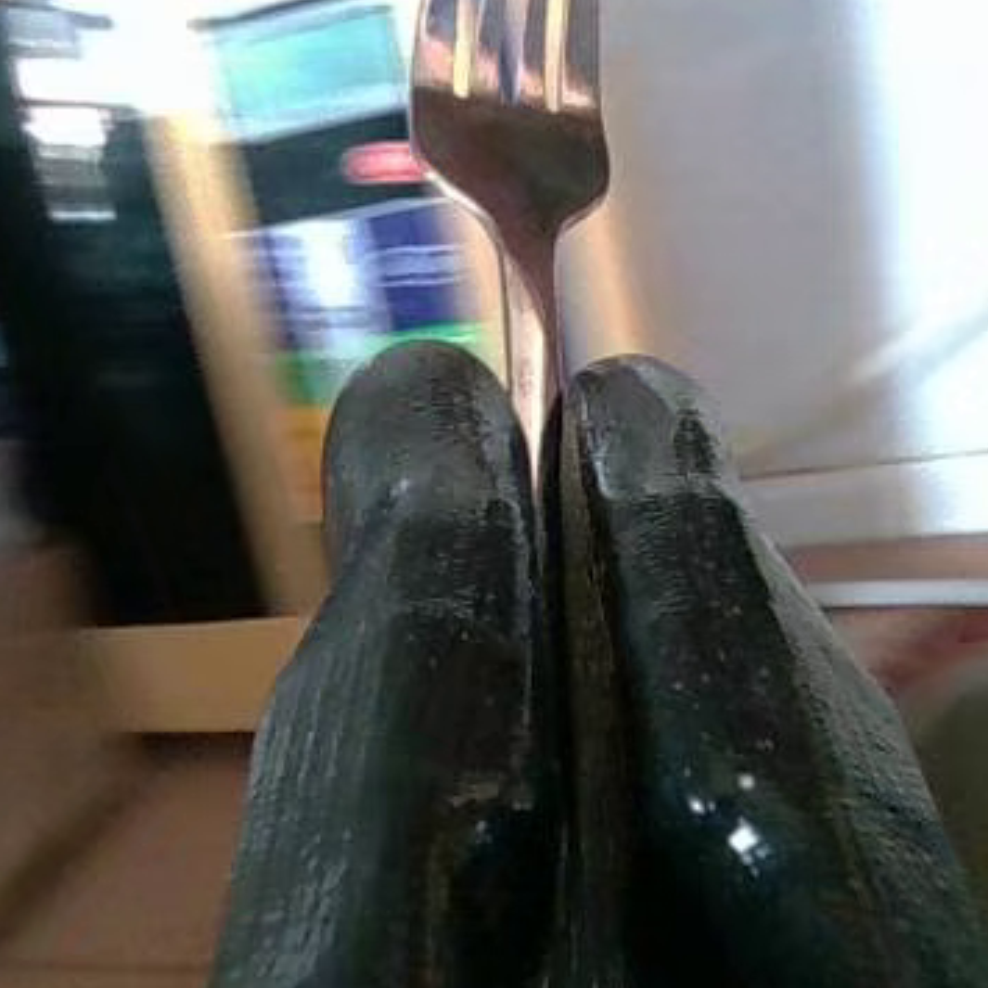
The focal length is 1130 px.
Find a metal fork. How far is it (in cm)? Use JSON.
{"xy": [505, 132], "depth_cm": 13.3}
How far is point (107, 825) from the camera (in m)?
0.394
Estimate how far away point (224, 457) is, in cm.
38.5
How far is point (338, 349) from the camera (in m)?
0.366
